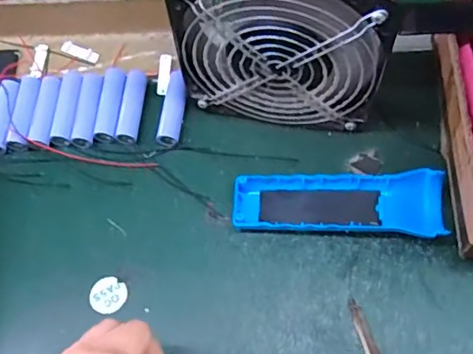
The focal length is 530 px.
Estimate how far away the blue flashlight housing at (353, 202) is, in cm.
40.3
